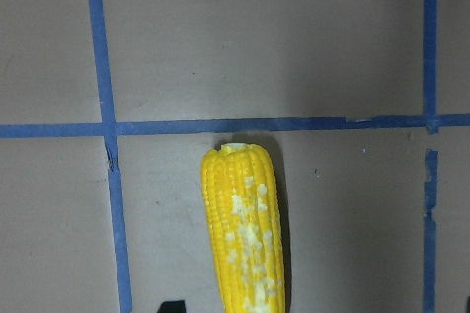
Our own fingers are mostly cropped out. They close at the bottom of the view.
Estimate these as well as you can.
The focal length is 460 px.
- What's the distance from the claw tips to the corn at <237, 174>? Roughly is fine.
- About 0.15 m
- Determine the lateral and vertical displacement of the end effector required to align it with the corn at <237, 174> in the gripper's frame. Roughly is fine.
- Left 0.05 m, up 0.02 m
